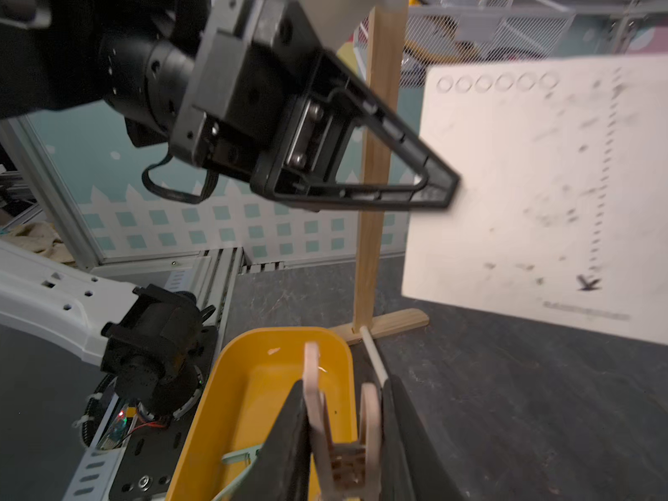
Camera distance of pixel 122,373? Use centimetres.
27.3
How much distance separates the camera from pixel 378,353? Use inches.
16.6
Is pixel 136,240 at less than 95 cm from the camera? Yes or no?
Yes
